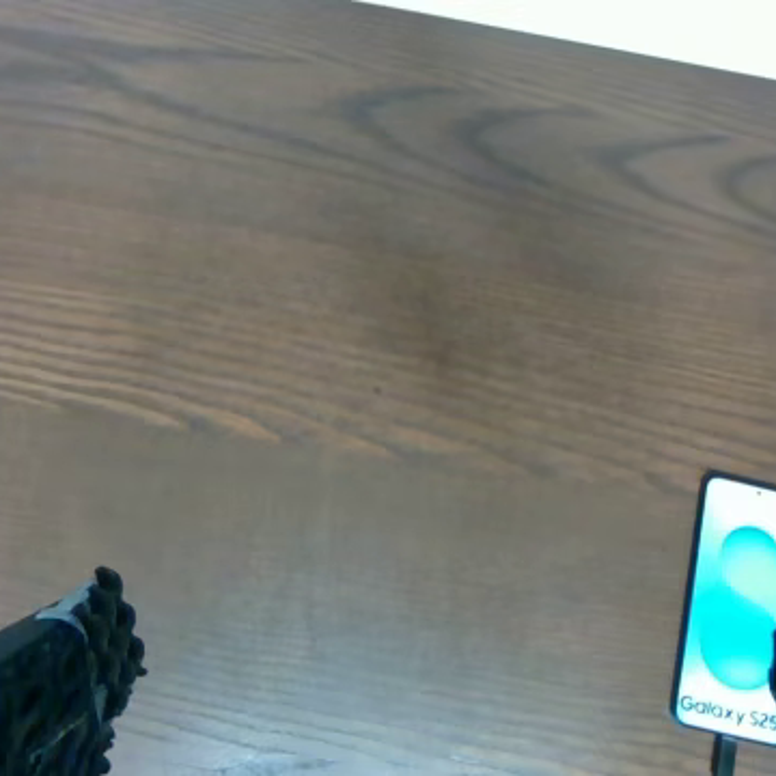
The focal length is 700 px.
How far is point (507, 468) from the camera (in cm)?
46.1
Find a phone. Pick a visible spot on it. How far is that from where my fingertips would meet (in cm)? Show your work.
Where the fingertips would meet: at (453, 636), depth ≈ 9.5 cm
Phone: at (749, 561), depth ≈ 45.3 cm
Forward = object depth − fingertip depth = 45.3 − 9.5 = 35.8 cm
Right of the fingertips ≈ 18.8 cm
Down from the fingertips ≈ 7.9 cm
Straight-line distance = √(forward² + right² + down²) = √(35.8² + 18.8² + 7.9²) = 41.2 cm
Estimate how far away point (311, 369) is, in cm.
46.5
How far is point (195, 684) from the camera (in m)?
0.407
